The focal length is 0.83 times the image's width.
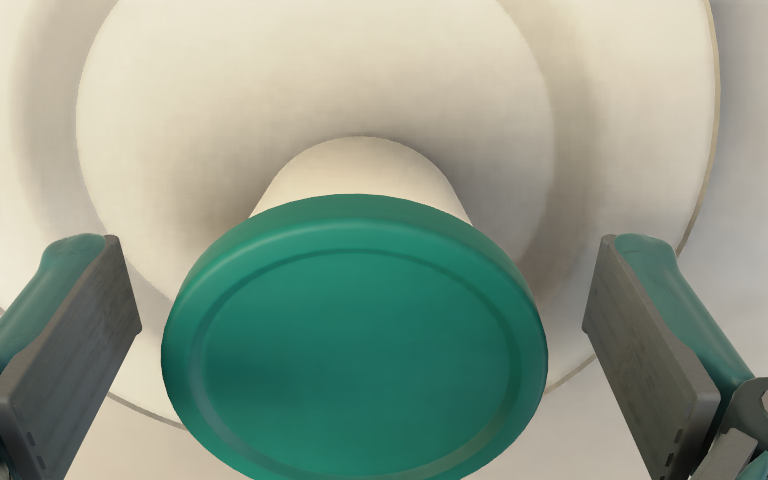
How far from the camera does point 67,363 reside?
109 millimetres

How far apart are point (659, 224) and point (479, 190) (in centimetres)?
4.4

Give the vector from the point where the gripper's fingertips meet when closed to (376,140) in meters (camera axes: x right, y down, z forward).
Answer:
(0.003, -0.031, 0.011)

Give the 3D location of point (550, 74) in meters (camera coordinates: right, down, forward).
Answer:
(0.036, -0.036, 0.141)

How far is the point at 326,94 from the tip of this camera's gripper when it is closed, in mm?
43

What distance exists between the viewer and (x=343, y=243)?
100mm

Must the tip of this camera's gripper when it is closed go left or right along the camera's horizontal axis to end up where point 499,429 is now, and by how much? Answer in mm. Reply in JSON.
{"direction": "right", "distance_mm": 27}

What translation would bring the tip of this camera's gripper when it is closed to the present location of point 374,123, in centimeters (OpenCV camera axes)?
(0.2, -3.5, 1.3)

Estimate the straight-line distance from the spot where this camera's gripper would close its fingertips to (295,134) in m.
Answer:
0.039

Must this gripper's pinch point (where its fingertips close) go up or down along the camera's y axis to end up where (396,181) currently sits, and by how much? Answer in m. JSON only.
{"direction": "up", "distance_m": 0.020}

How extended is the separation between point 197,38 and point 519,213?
0.283 feet

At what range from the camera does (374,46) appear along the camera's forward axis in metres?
0.139

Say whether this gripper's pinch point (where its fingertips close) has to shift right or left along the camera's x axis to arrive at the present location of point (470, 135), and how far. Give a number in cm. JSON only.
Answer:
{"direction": "right", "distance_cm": 2.5}

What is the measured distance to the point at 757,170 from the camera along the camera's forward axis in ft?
0.532

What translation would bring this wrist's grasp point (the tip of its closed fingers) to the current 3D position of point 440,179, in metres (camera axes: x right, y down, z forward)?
(0.017, -0.022, 0.007)

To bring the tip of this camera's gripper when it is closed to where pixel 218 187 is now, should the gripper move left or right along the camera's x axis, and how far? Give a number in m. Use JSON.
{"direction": "left", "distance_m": 0.036}

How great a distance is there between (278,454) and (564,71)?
100 millimetres

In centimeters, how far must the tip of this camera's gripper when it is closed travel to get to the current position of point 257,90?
4.9

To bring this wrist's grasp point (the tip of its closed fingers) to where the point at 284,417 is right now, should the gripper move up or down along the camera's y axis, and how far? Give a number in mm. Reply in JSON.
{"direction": "down", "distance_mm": 26}

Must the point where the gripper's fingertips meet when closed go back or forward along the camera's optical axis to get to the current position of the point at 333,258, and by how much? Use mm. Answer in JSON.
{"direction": "back", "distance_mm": 32}
